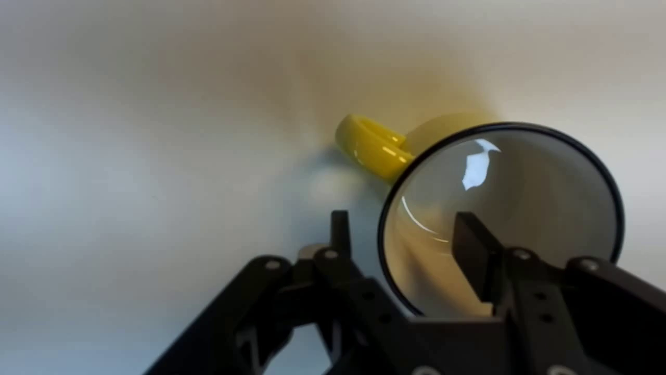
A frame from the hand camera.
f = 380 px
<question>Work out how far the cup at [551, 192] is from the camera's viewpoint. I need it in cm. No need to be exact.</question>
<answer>About 19 cm.</answer>
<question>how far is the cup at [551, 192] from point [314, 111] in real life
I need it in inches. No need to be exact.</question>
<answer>They're about 5 in apart.</answer>
